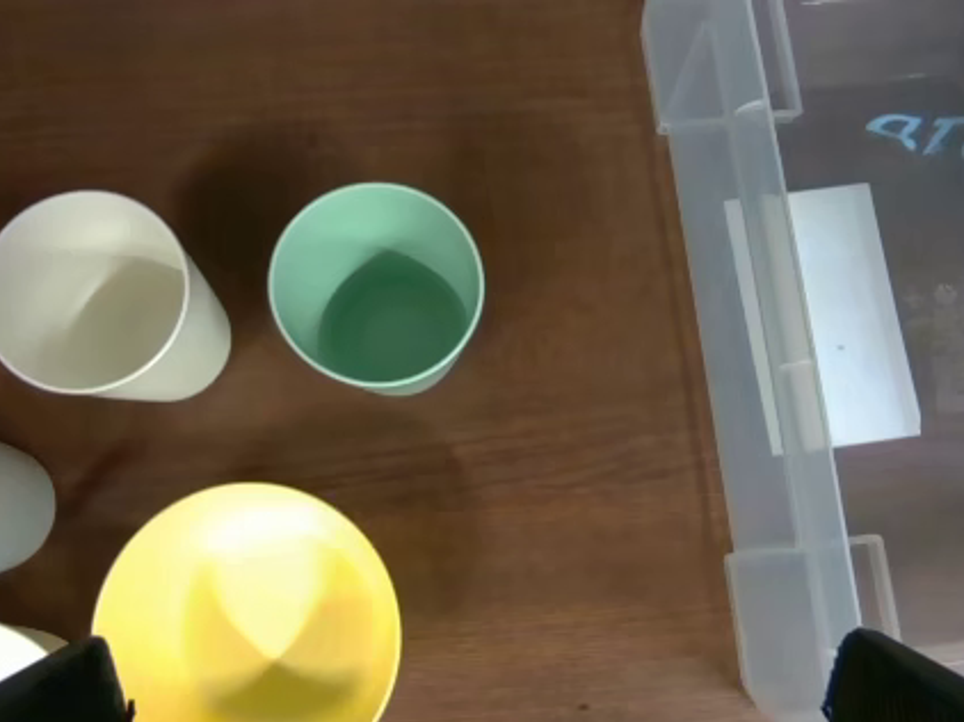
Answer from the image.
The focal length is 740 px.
> How big is the gap between the gripper tips and the yellow bowl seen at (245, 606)? A rough figure will do. Say it as you would aloud.
Twenty-six centimetres
> The green cup, left or right of the fingertips, and how much? A rough figure will do. Say it as you would aloud.
Left by five centimetres
> What's the distance to the green cup from the camera position? A rough figure will do. Say it as you would aloud.
Thirty-three centimetres
